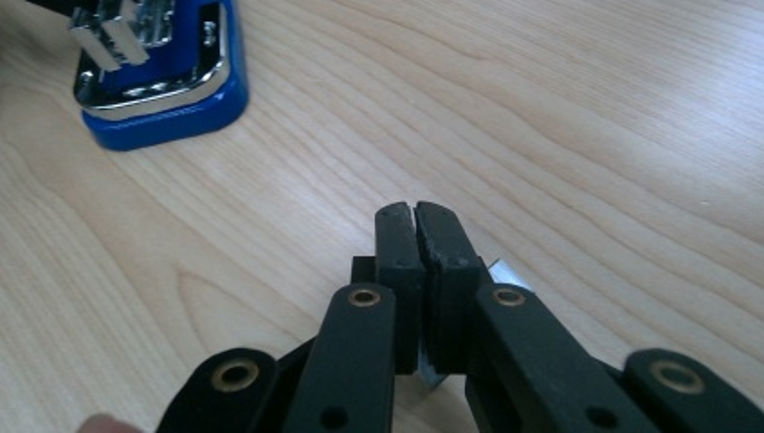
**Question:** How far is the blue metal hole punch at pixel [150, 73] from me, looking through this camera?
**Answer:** 13.3 cm

